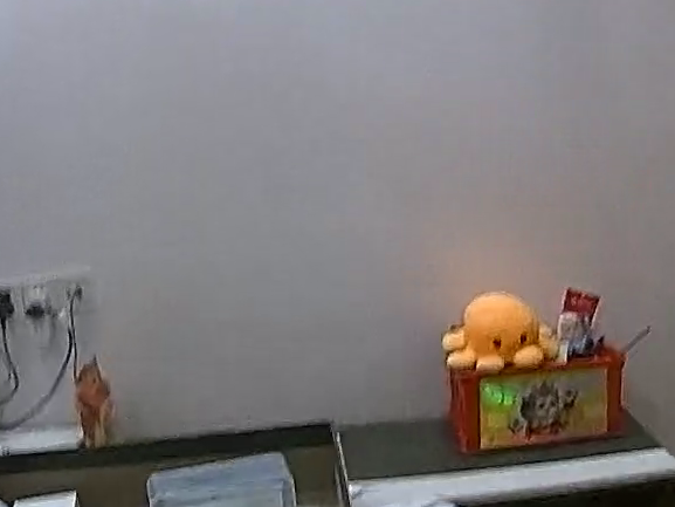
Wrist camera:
<question>width of the orange plush?
[A] 3 centimeters
[B] 1 centimeter
[C] 14 centimeters
[D] 6 centimeters</question>
<answer>[C]</answer>
<question>depth from camera for the box located at (569, 398)
[A] 223 centimeters
[B] 124 centimeters</question>
<answer>[B]</answer>
